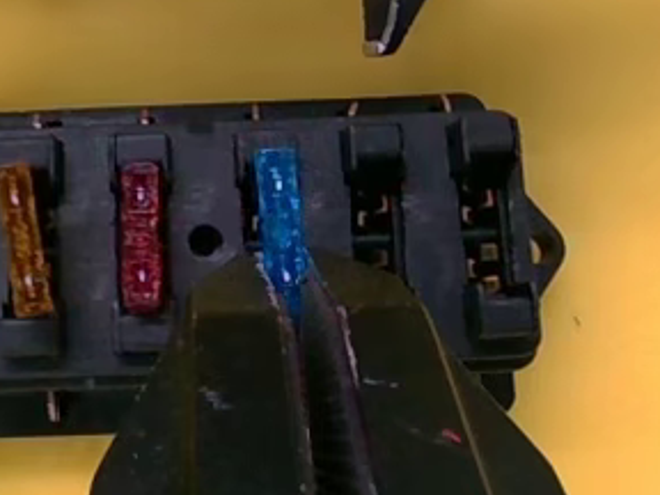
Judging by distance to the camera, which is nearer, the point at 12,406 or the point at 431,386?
the point at 431,386

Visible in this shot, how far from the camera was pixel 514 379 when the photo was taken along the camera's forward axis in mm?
150

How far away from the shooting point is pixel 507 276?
4.94 inches

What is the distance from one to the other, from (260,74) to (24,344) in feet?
0.21

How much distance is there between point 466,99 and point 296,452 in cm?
9.2

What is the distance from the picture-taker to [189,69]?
0.490 feet

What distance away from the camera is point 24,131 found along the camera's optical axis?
0.12 m

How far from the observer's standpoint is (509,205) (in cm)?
12.6

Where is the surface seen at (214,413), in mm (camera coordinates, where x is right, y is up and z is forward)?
(-9, -12, 67)

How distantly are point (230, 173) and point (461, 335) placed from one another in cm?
3.8

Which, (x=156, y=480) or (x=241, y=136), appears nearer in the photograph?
(x=156, y=480)

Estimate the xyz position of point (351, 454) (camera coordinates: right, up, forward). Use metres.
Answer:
(0.001, -0.015, 0.068)

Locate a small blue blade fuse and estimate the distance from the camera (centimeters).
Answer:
[273,202], 10.8 centimeters

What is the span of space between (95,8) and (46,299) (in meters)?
0.06

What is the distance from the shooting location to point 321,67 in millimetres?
153

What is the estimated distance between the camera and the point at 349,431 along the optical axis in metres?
0.07

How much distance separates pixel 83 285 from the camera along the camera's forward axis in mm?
116

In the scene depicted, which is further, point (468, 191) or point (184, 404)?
point (468, 191)
